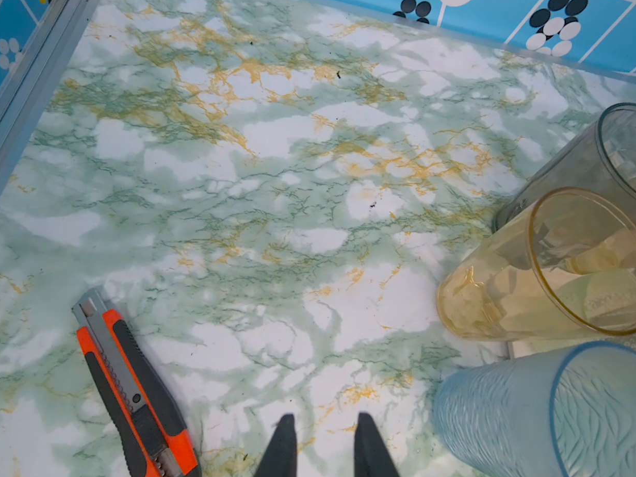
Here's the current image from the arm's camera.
The spot at pixel (257, 305) or the orange box cutter at (139, 411): which one is nearer the camera?
Answer:
the orange box cutter at (139, 411)
The spot at pixel (127, 27) or the spot at pixel (93, 453): which one is nearer the camera?
Answer:
the spot at pixel (93, 453)
The spot at pixel (279, 341) or the spot at pixel (316, 213): which one is nearer the camera?
Answer:
the spot at pixel (279, 341)
The spot at pixel (490, 13) or the spot at pixel (174, 31): which one is nearer the camera?
Answer:
the spot at pixel (174, 31)
Based on this photo, what's the distance between the orange box cutter at (139, 411) and the spot at pixel (490, 13)?
Answer:
57.9 centimetres
